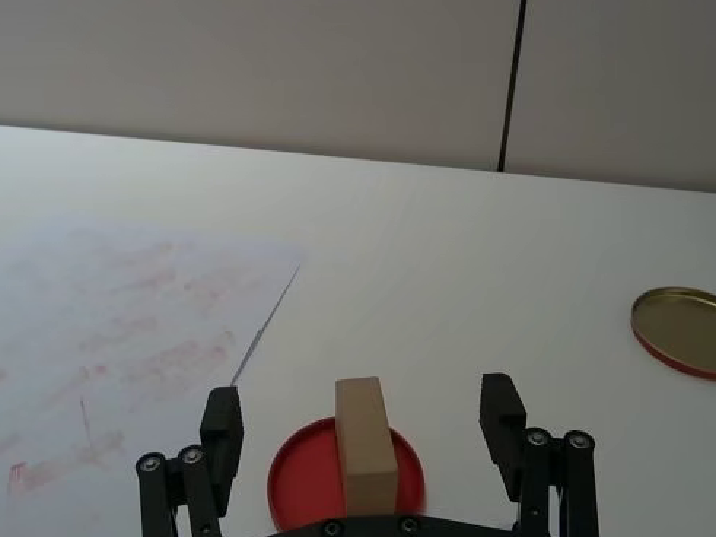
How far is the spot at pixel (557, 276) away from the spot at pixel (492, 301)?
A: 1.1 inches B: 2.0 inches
B
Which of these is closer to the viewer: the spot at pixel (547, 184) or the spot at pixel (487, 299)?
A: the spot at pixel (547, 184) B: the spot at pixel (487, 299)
B
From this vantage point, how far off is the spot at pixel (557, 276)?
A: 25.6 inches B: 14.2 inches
B
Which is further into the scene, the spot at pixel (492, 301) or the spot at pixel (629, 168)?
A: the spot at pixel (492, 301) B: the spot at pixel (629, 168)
B
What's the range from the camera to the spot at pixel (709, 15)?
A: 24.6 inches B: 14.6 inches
B
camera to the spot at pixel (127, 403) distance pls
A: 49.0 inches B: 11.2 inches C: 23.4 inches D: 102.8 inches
B
